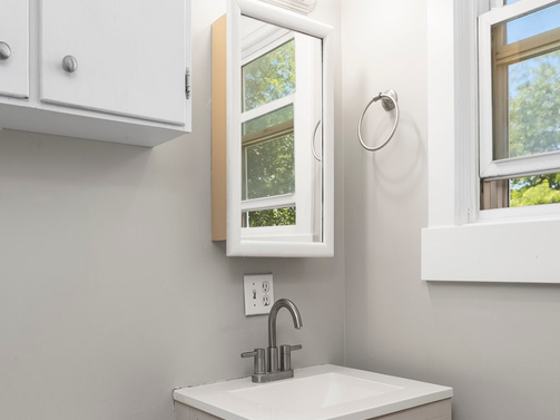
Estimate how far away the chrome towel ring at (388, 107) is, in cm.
168.9
